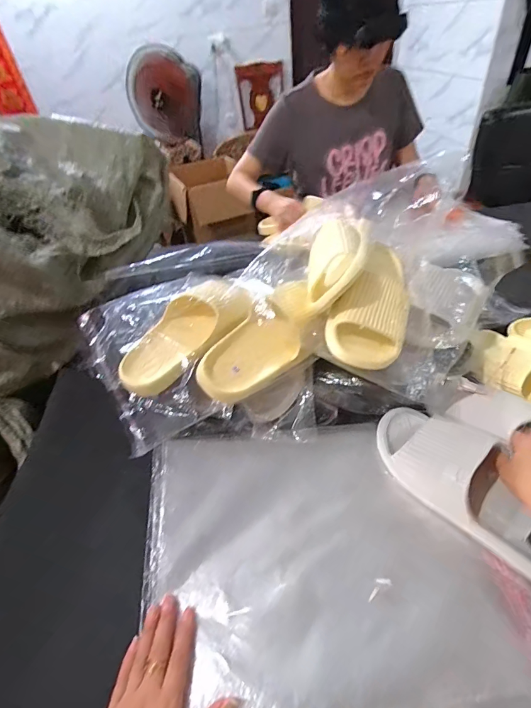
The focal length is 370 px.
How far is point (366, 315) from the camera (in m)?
0.475
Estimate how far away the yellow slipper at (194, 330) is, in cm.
51.9
